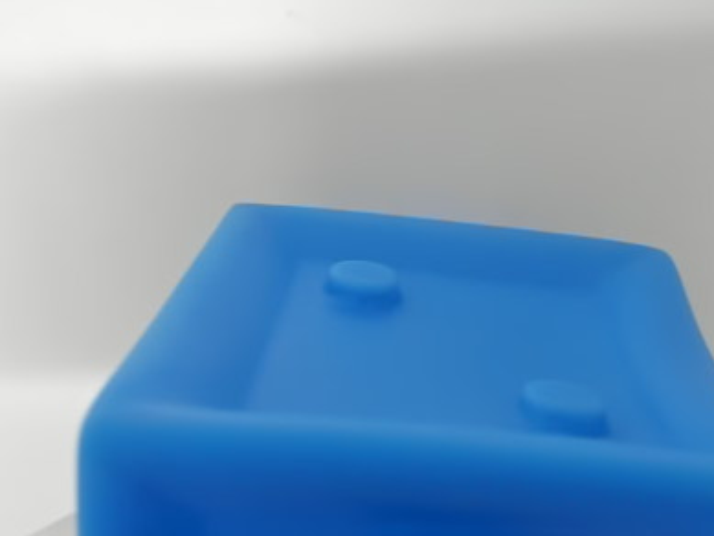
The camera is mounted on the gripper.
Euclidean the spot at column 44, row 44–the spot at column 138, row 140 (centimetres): 1.7
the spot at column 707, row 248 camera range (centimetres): 12.7
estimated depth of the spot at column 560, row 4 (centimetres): 11.8
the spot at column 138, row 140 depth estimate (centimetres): 13.0
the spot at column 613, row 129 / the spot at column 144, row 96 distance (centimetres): 6.4
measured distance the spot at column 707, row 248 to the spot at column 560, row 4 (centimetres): 4.0
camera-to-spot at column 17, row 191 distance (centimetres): 13.5
